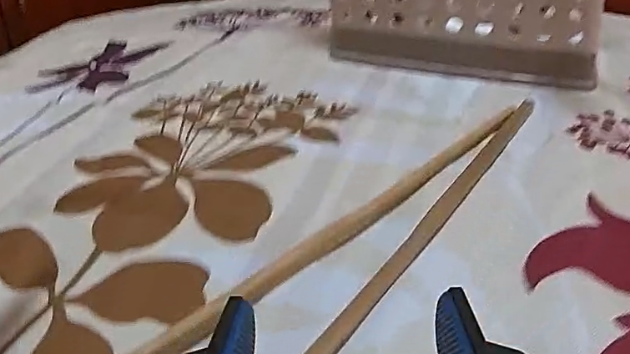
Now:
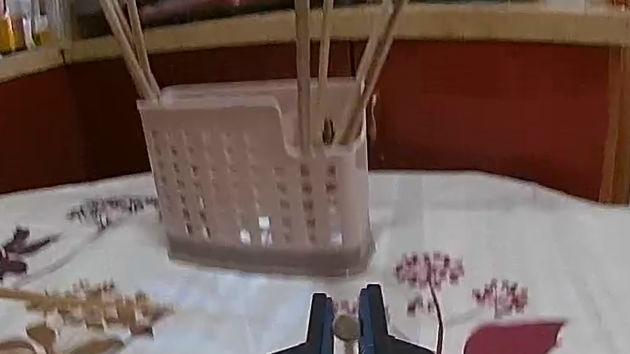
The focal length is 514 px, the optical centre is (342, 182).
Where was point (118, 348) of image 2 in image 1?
[286, 158]
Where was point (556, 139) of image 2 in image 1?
out of view
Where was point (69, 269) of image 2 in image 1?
[190, 73]
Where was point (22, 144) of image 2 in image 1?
out of view
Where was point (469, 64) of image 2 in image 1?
out of view
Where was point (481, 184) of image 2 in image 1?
out of view
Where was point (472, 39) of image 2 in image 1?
out of view
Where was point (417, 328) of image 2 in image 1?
out of view
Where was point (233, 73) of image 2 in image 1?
out of view
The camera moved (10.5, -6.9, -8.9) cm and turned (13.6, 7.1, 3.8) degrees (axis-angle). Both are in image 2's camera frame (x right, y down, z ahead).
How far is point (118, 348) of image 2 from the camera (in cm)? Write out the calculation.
Same point in image 1: (286, 158)
Lens distortion: too large to triangulate
Estimated depth ~ 32.7 cm
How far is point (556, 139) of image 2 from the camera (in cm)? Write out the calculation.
Same point in image 1: out of view, so can't triangulate
Estimated depth ~ 64.1 cm
